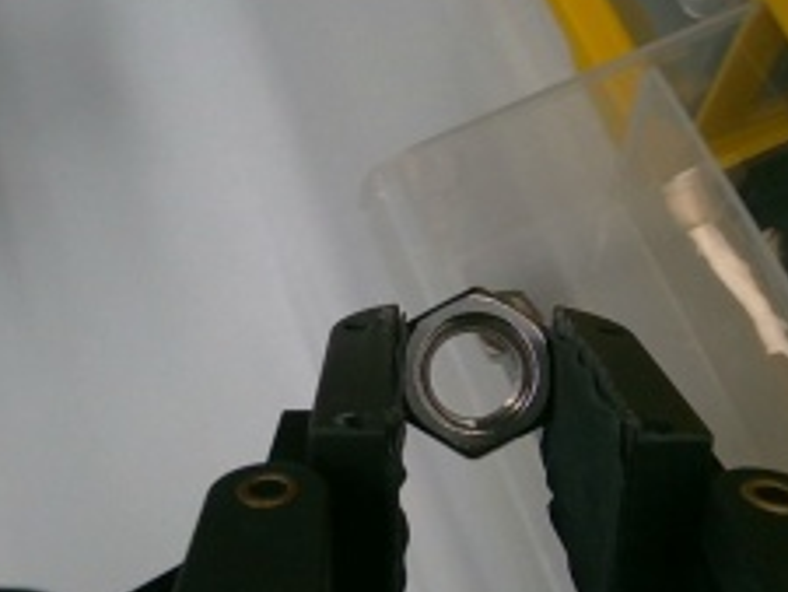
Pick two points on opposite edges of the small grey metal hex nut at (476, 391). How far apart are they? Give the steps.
Physical size ≈ 2.1 cm
Edges: (476, 288), (476, 457)
Size in the image = 457 − 288 = 169 px
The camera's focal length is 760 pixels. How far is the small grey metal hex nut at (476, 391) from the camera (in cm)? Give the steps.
Depth = focal length × physical size ÷ size in the image = 760 × 2.1 ÷ 169 = 9.4 cm
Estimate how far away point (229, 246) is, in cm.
29.6
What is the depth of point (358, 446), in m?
0.073
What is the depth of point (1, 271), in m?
0.304
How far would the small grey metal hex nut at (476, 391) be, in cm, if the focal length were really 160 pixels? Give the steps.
Depth = focal length × physical size ÷ size in the image = 160 × 2.1 ÷ 169 = 2.0 cm
